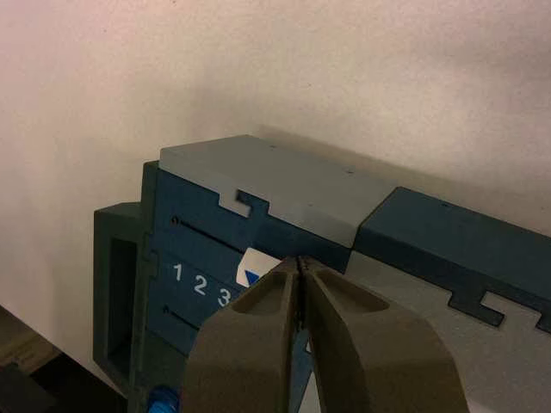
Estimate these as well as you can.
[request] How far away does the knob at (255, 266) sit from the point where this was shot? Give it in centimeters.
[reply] about 15.9 centimeters
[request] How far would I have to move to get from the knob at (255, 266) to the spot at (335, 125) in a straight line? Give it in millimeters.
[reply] about 105 millimeters
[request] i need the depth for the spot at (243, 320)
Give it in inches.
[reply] about 3.3 inches
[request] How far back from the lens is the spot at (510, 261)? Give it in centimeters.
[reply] about 13.1 centimeters
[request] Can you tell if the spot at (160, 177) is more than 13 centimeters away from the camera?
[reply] yep
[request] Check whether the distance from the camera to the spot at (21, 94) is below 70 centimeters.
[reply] yep
